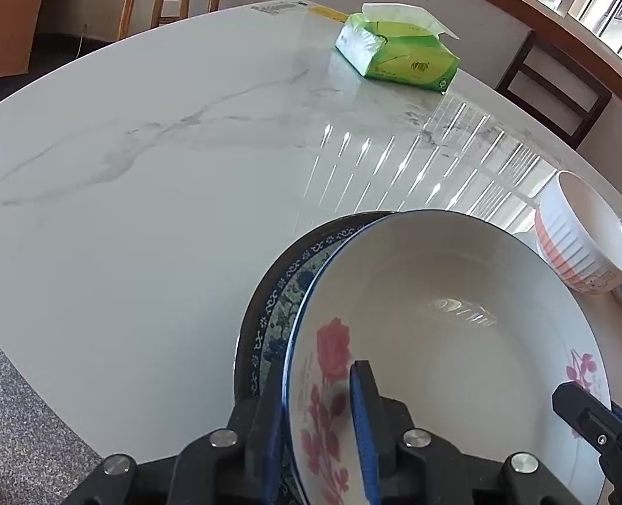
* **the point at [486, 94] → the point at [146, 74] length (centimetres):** 51.8
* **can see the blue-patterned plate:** yep
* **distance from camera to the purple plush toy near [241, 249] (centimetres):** no purple plush toy in view
